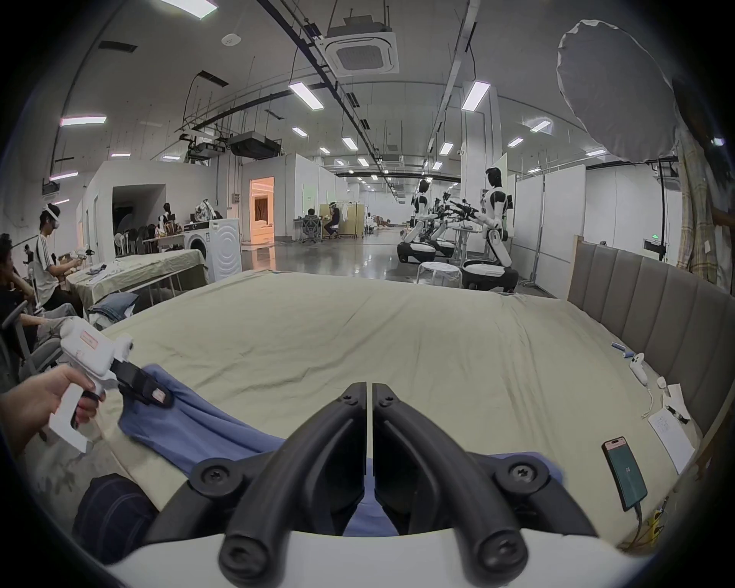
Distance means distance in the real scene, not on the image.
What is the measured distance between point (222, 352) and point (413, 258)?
3776 mm

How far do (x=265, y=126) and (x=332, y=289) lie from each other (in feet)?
29.204

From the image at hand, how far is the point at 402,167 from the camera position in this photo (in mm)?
7771

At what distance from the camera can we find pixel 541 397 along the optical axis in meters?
0.324

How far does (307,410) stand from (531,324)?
2.568 feet

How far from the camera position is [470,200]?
17.183ft

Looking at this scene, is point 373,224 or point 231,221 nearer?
point 231,221

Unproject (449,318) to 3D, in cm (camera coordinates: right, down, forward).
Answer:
(27.7, 8.2, 69.9)

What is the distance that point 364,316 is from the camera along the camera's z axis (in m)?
0.699

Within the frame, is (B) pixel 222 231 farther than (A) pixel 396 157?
No

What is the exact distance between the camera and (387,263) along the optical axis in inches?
161.49

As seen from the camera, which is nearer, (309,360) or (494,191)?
(309,360)

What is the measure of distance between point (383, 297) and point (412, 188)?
785.0 centimetres

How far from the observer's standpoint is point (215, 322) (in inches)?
23.35

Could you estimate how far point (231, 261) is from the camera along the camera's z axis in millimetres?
2553

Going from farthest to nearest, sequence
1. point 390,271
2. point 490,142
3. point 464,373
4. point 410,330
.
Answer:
1. point 490,142
2. point 390,271
3. point 410,330
4. point 464,373

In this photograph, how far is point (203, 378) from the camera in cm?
35.1

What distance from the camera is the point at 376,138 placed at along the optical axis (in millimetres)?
7407

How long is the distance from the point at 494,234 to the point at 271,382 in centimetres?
271.1

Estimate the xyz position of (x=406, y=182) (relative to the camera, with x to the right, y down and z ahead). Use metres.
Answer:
(1.480, -4.235, 7.441)

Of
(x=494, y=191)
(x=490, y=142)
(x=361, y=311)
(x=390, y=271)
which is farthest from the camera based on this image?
(x=490, y=142)

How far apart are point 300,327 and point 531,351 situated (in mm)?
666

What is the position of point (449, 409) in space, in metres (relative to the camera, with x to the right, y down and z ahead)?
(0.144, 0.202, 0.331)
